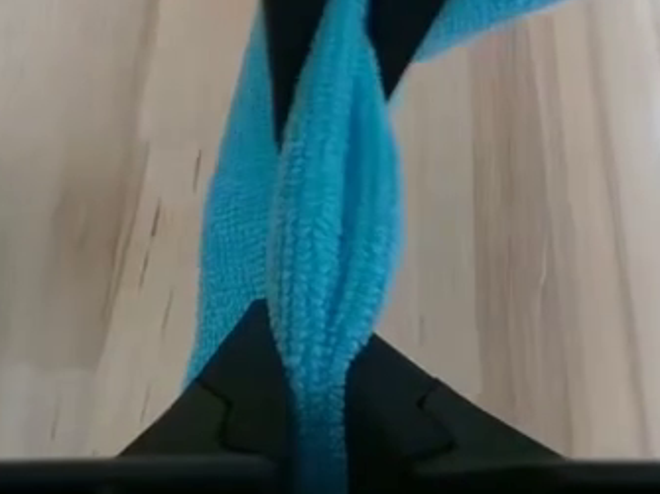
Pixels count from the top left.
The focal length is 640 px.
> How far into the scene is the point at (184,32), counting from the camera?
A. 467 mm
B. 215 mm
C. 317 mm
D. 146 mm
B
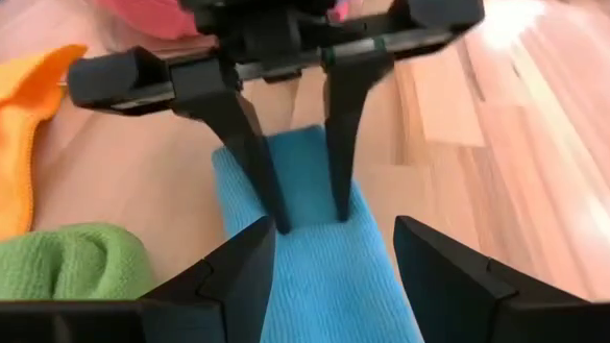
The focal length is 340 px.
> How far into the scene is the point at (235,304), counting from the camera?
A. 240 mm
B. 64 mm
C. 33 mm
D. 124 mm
B
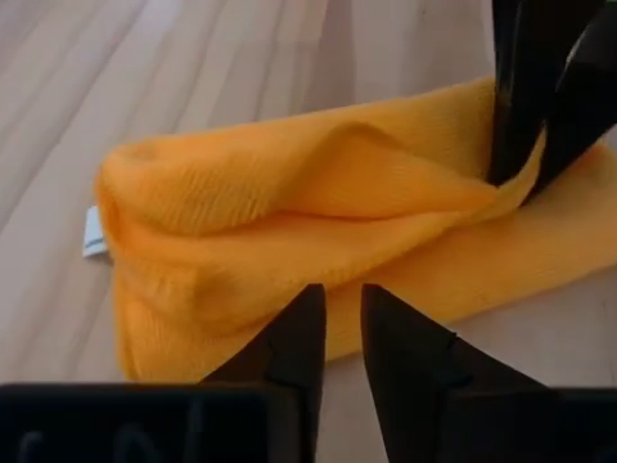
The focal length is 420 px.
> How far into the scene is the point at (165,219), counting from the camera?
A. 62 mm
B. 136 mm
B
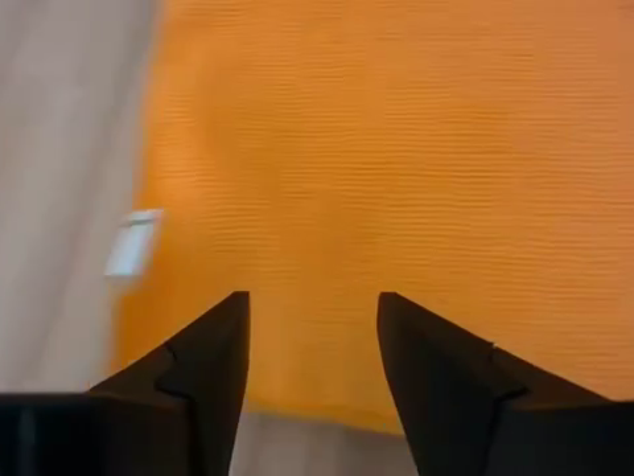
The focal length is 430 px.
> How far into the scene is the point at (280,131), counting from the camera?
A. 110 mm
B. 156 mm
B
